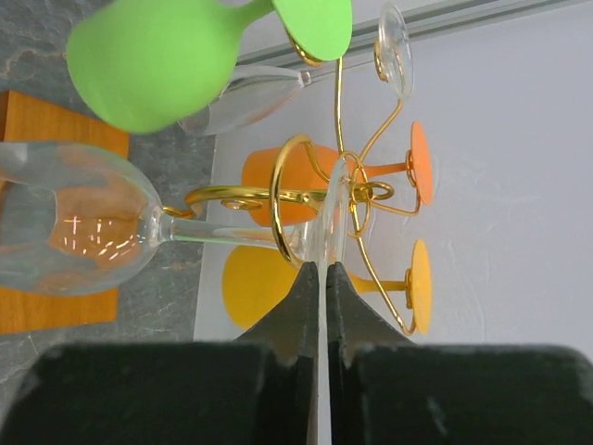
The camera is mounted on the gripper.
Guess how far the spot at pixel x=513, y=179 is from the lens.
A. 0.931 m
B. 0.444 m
B
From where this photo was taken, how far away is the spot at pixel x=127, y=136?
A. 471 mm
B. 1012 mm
A
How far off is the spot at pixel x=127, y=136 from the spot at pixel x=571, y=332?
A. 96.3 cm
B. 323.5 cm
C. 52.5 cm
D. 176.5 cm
C
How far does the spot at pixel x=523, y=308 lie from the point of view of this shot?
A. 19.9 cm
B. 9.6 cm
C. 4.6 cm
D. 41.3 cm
D
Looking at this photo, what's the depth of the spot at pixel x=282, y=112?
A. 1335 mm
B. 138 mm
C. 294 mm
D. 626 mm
D
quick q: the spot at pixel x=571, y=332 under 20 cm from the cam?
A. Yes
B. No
B
